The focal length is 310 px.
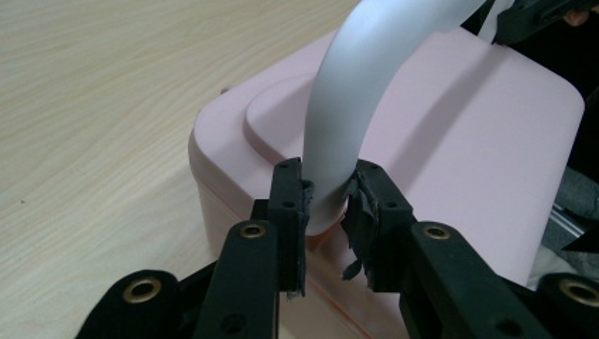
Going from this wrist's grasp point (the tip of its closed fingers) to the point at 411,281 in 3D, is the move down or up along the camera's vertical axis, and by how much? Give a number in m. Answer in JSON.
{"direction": "down", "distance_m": 0.019}

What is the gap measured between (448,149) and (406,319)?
11.9 cm

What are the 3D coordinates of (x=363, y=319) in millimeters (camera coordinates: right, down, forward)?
(23, 54, 110)

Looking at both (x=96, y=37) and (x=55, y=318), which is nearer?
(x=55, y=318)

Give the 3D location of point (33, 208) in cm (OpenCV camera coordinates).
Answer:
(-21.1, 3.1, 24.1)

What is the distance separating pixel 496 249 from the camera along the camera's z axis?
0.127 m

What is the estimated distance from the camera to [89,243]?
0.237 metres

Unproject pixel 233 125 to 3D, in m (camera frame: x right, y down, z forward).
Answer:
(-0.035, -0.024, 0.166)

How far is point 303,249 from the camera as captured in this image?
0.082 metres

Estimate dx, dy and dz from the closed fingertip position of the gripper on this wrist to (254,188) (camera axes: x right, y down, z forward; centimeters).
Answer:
(-2.9, 0.1, 2.4)

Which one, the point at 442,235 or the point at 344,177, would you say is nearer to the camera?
the point at 442,235

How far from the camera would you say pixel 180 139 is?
30.3 centimetres

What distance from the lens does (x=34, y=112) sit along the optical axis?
0.285 metres

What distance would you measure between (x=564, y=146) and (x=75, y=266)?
0.341 metres

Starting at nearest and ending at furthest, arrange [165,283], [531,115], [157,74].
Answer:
1. [165,283]
2. [531,115]
3. [157,74]

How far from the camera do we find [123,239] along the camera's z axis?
24.3cm

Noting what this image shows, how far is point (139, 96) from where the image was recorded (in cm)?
32.0

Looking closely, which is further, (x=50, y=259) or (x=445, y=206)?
(x=50, y=259)

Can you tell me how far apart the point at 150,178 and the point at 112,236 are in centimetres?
5.8

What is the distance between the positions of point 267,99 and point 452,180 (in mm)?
107

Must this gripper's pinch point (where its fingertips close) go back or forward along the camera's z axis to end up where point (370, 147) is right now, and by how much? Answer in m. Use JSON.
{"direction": "forward", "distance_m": 0.049}

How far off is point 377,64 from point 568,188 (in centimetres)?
163.0

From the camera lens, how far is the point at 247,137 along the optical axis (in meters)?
0.161

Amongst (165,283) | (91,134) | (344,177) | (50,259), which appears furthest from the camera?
(91,134)

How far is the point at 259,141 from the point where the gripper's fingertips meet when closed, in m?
0.056

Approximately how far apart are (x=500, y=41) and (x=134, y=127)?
0.317 m

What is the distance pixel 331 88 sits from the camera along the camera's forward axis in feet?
0.251
